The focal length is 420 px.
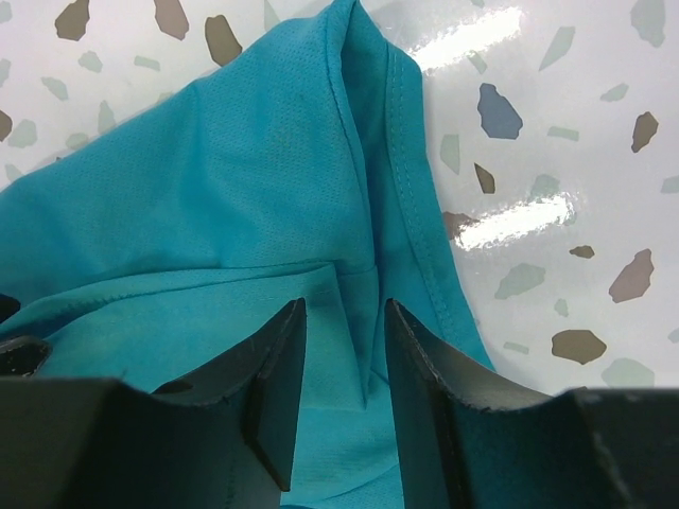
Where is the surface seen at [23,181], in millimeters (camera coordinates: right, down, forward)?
(-131, -32, 166)

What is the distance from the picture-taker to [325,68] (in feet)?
0.397

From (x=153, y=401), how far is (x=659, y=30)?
0.173 m

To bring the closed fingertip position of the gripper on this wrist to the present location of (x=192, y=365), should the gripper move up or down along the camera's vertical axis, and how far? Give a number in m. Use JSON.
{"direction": "down", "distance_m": 0.028}

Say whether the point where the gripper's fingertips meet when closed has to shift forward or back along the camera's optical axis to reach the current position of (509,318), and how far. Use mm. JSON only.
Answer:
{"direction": "forward", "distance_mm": 22}

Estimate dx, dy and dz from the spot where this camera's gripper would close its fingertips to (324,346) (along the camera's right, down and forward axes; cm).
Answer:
(-0.8, 1.6, 1.8)

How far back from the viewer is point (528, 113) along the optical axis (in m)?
0.145

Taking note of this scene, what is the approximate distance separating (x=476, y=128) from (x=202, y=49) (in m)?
0.106

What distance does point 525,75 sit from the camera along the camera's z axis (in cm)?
14.2

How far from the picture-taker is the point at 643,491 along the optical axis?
2.9 cm

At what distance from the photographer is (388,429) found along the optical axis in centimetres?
18.7

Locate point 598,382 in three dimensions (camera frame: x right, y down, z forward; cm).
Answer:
(10.6, 5.1, 17.5)

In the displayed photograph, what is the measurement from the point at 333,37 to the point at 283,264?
0.257 ft

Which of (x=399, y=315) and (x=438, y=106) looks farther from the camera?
(x=438, y=106)

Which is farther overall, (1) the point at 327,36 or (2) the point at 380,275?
(2) the point at 380,275

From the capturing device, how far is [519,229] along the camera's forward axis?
0.521 ft

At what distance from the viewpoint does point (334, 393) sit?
0.580 ft

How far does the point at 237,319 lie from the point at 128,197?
66 millimetres

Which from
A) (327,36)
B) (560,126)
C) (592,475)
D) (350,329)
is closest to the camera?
(592,475)

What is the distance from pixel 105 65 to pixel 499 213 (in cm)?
16.4

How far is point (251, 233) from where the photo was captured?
0.509 ft

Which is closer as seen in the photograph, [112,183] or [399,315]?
[399,315]

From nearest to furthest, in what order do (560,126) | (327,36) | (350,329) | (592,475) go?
(592,475) < (327,36) < (560,126) < (350,329)

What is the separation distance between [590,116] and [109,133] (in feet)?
0.580

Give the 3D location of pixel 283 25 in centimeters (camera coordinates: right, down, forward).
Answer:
(-2.0, -7.4, 13.0)

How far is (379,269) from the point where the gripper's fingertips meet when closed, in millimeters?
26

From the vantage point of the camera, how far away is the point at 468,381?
78 millimetres
